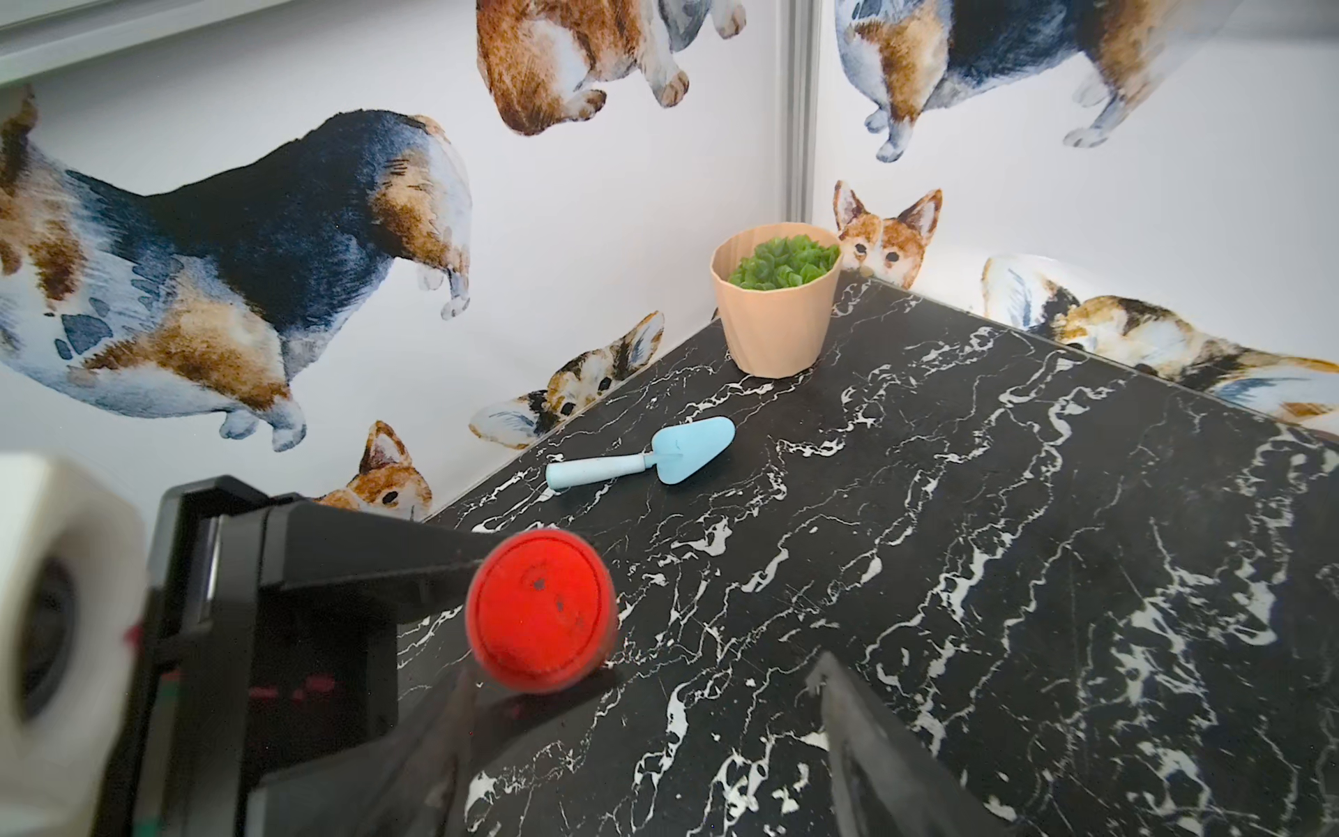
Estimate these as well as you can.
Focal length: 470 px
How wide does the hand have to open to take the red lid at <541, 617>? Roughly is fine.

The red lid at <541, 617>: about 3 cm.

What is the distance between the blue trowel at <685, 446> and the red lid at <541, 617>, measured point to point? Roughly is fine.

Around 40 cm.

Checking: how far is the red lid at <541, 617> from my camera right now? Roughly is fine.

Depth: 10 cm.

